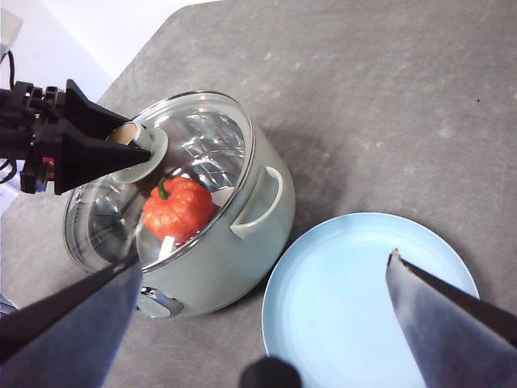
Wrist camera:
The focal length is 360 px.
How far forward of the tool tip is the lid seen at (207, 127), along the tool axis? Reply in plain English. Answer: 0.334 metres from the fingertips.
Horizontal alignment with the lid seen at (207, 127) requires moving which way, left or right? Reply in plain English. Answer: That's left.
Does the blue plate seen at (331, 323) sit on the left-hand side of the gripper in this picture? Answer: no
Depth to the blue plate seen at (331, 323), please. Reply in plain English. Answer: The depth is 0.083 metres.
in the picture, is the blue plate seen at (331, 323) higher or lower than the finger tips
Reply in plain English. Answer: The blue plate seen at (331, 323) is lower in the picture.
